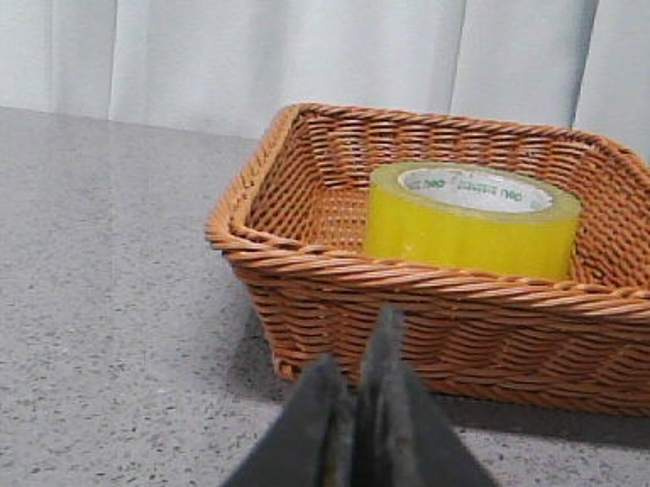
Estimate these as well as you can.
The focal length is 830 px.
Checking point (209, 384) against point (386, 337), the one with less depth is point (386, 337).
Point (527, 186) lies at roughly 457 millimetres from the camera.
The depth at point (14, 355) is 350 millimetres.
The real-world distance between point (269, 462) and point (14, 355) is approximately 290 millimetres.
The camera is separated from point (625, 367) by 319 millimetres.
The segment joining point (625, 367) and point (209, 384) has a length of 166 millimetres.
